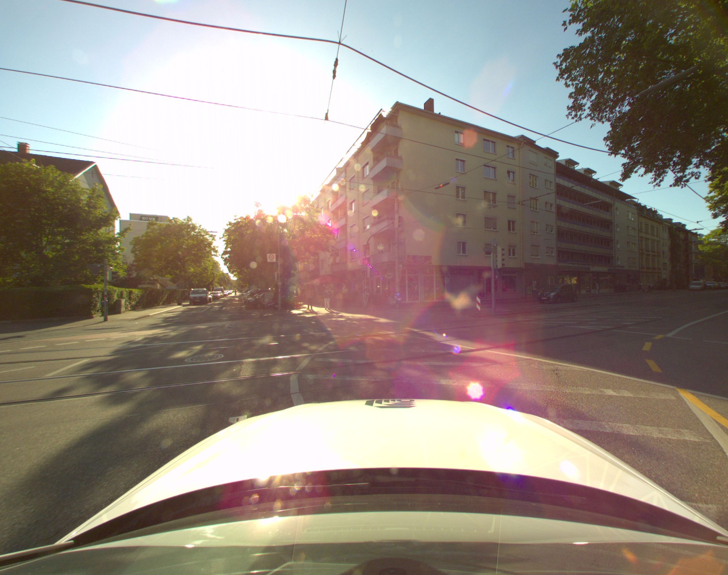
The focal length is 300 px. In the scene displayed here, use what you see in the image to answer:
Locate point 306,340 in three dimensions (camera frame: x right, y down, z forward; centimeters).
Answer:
(-174, 162, 948)

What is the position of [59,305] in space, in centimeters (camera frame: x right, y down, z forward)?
(-1724, 98, 1862)

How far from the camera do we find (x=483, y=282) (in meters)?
38.2

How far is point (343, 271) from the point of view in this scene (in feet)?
121

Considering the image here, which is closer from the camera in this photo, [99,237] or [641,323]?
[641,323]

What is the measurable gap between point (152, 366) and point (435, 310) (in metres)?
17.3

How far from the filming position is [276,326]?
1383cm

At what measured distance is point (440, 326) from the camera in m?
11.7

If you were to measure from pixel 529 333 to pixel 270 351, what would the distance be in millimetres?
8034

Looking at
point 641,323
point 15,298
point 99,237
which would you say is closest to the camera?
point 641,323

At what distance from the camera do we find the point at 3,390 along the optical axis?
18.3ft

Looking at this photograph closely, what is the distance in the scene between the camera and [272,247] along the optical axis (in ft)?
82.6

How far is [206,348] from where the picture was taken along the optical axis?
8.86 meters

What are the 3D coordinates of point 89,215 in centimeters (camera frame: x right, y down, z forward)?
(-2072, -538, 2458)

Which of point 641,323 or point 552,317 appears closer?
point 641,323

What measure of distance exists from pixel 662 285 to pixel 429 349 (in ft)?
245

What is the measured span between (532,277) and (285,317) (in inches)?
1124

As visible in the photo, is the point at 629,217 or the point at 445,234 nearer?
the point at 445,234

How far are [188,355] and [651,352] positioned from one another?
1091cm

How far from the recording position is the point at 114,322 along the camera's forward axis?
1884 cm

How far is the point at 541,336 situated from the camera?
8802 mm

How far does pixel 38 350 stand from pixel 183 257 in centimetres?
4878

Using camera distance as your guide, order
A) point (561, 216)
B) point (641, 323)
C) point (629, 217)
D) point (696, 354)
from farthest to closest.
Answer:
point (629, 217) > point (561, 216) > point (641, 323) > point (696, 354)
